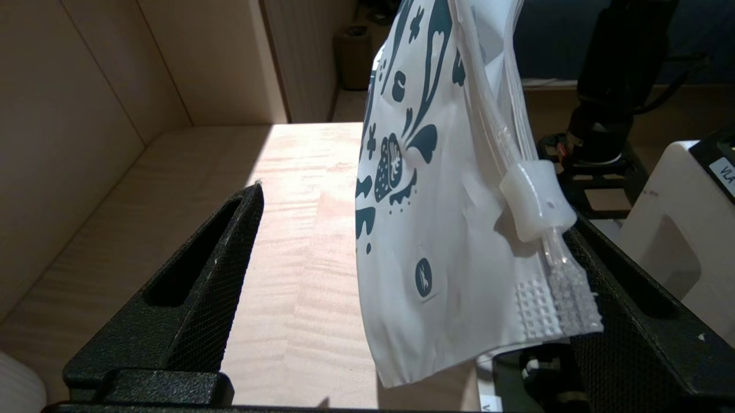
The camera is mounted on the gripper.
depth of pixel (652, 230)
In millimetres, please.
From the lens, pixel (652, 230) is about 333 millimetres away.
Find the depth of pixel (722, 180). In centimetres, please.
Pixel (722, 180) sits 25.3 centimetres from the camera.
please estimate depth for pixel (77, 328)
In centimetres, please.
Looking through the camera, pixel (77, 328) is about 27.9 centimetres away.
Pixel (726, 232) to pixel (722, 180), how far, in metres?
Between pixel (726, 232) and pixel (722, 180), the distance is 0.035 metres.
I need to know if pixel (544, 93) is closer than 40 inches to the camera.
no
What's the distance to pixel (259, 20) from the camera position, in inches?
Pixel (259, 20) appears at a camera distance of 15.1 inches.
